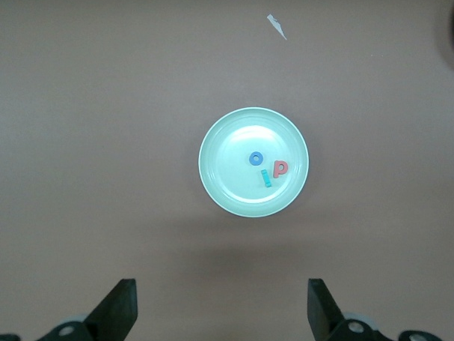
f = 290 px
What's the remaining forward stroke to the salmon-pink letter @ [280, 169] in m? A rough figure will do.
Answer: Around 0.38 meters
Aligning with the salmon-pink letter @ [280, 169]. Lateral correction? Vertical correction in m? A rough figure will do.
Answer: 0.08 meters right and 0.04 meters up
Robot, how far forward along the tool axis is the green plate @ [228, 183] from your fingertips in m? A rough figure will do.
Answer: Around 0.38 meters
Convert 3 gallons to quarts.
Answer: 12 quarts
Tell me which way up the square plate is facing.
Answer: The plate is round, not square; it's face up.
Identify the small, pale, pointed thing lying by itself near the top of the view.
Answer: A pale, tapered sliver; exact identity unclear.
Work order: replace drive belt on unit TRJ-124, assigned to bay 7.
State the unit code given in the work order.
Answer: The unit code is TRJ-124.
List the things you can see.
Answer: Plate, blue ring-shaped piece, teal bar, red letter P, pale pointed piece, gripper fingers, plain surface.
